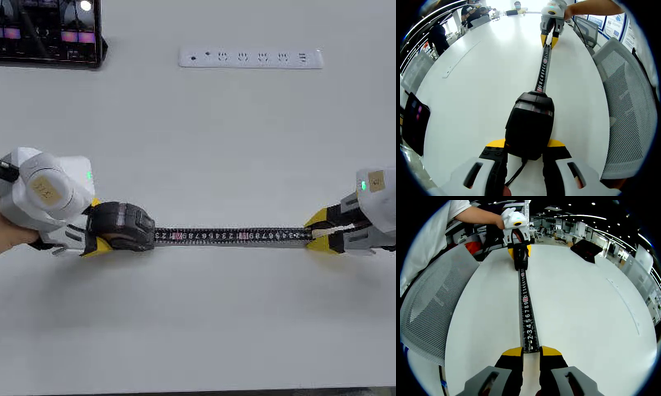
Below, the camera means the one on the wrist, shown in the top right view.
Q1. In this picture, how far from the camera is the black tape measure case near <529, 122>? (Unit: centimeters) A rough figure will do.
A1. Approximately 7 centimeters.

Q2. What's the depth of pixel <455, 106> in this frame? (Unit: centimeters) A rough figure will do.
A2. Approximately 18 centimeters.

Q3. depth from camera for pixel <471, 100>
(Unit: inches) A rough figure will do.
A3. Approximately 7 inches.

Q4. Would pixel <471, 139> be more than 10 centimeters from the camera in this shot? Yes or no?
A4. Yes.

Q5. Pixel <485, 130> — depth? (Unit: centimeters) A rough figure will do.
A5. Approximately 15 centimeters.

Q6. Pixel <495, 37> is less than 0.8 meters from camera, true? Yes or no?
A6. Yes.

